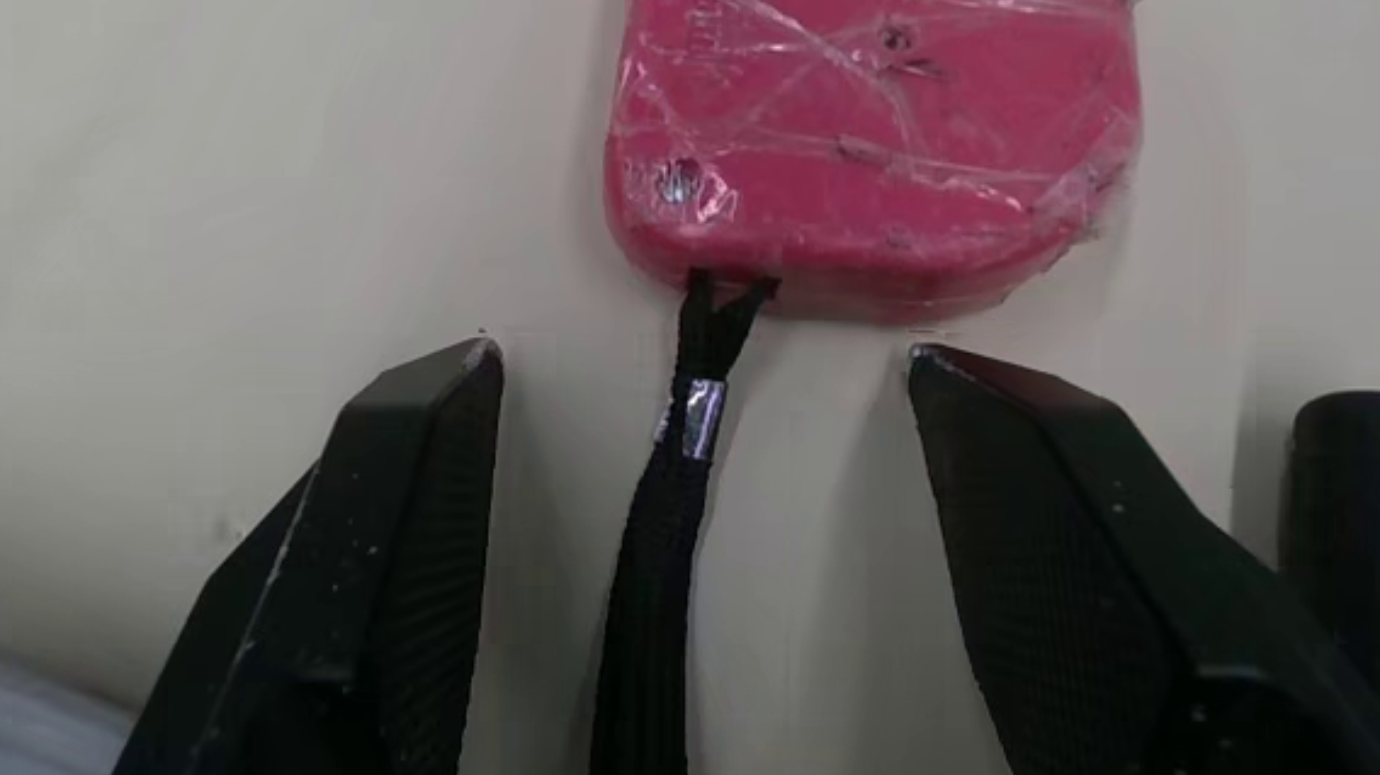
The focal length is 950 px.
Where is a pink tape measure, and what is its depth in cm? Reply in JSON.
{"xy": [866, 76], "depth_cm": 10.5}
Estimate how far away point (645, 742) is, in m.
0.090
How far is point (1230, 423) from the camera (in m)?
0.107
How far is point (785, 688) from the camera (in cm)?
9.5
